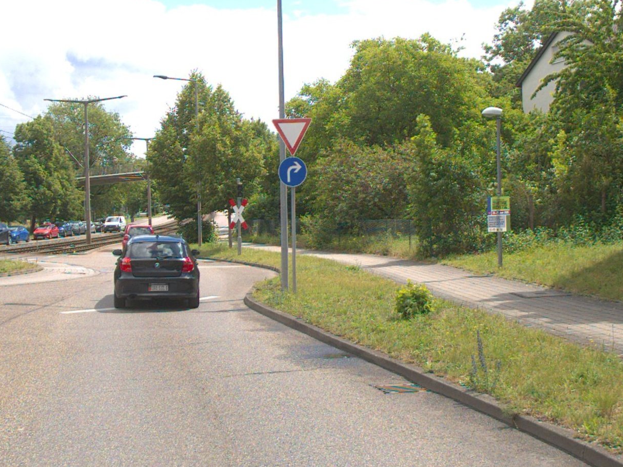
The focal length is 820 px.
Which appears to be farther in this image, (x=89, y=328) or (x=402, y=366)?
(x=89, y=328)

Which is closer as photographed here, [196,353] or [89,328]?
[196,353]

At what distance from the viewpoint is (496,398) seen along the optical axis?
7.37 meters

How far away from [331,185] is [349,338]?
24226mm

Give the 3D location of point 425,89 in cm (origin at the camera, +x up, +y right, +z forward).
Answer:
(697, 575, 4226)

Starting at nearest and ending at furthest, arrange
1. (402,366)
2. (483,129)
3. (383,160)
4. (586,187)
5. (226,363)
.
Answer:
(402,366), (226,363), (586,187), (383,160), (483,129)

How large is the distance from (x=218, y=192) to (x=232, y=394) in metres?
32.1

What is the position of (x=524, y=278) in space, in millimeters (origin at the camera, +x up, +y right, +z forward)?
(-965, 4797, 18884)

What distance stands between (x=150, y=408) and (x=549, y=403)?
11.2 ft

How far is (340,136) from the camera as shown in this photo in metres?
36.7

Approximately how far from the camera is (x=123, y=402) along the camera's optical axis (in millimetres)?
7511

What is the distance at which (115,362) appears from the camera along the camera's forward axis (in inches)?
390

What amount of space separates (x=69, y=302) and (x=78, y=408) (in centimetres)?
1065

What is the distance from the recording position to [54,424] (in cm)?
661

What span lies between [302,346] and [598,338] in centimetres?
379

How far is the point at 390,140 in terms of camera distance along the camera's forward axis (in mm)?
43513

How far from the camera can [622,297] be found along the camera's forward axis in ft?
47.7

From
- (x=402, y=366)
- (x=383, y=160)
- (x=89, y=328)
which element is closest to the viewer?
(x=402, y=366)

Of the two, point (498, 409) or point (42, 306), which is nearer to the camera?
point (498, 409)

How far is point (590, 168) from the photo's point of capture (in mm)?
27374

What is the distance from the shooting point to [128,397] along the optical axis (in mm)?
7878

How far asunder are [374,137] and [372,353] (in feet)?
115

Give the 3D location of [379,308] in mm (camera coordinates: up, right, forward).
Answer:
(-1193, 1128, 13903)
